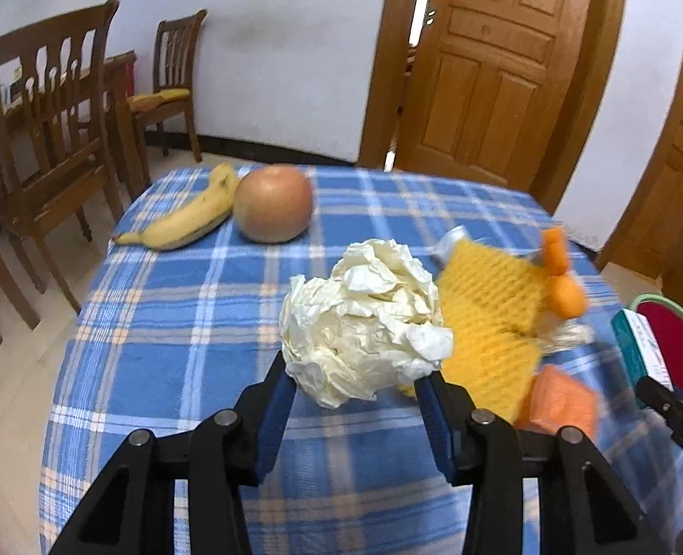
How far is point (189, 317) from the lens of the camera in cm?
19.9

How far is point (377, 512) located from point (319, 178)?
1.124ft

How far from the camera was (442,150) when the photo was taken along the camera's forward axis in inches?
59.25

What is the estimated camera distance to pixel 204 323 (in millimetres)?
198

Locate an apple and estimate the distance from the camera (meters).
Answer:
(272, 204), 0.230 meters

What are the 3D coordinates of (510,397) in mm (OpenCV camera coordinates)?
(91, 65, 140)

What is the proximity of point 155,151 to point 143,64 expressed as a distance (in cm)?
63.8

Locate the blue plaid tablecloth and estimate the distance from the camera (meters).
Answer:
(172,349), 0.179 meters

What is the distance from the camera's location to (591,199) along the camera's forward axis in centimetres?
103.6

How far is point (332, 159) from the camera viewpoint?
1.460 metres

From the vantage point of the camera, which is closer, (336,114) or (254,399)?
(254,399)

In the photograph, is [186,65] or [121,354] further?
[186,65]

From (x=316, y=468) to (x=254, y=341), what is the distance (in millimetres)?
90

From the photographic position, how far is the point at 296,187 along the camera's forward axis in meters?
0.239

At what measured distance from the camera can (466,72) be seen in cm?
118.5

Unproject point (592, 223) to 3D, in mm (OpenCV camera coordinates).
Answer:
(1203, -264, 1105)

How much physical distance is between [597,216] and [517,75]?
779 mm

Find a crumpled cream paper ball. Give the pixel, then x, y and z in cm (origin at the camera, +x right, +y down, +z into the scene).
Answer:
[362, 319], at (0.7, 1.4, 10.2)

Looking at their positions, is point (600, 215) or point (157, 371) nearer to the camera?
point (157, 371)

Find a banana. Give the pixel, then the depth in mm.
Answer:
(187, 219), 237 mm

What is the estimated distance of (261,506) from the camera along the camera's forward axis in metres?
0.120
